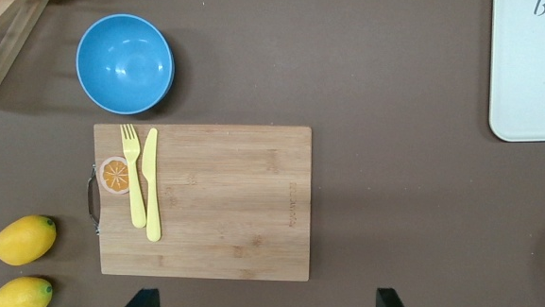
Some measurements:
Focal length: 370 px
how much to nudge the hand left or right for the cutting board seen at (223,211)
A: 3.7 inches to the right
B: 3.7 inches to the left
B: 3.7 inches to the left
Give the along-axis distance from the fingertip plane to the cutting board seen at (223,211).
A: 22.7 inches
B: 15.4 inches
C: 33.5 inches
B: 15.4 inches
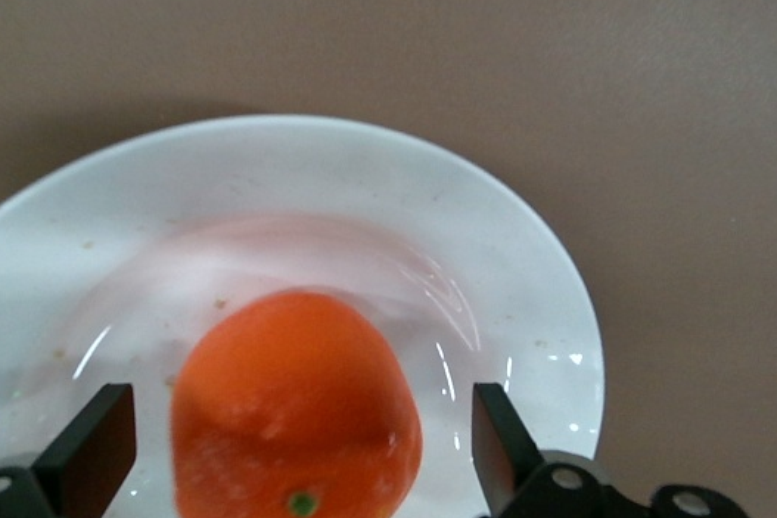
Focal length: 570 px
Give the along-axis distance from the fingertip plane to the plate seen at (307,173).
0.2 inches
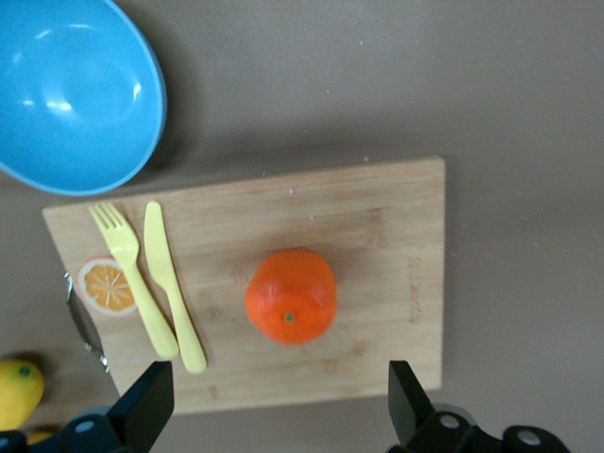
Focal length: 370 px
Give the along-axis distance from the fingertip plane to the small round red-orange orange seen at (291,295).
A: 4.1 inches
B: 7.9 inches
A: 4.1 inches
